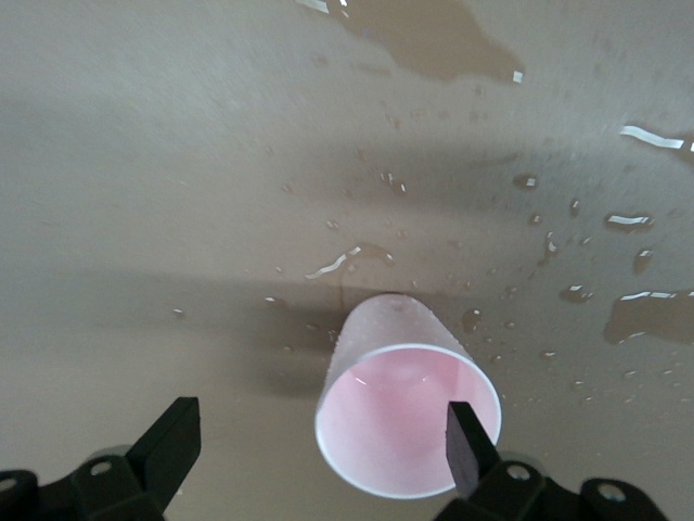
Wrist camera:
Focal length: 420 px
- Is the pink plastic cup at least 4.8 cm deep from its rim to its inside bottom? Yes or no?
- Yes.
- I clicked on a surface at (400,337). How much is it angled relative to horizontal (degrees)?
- Around 82°.
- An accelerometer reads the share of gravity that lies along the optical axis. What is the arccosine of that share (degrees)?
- Around 17°.
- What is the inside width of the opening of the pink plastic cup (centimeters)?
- Around 7.3 cm.
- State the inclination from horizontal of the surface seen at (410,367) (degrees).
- Around 18°.
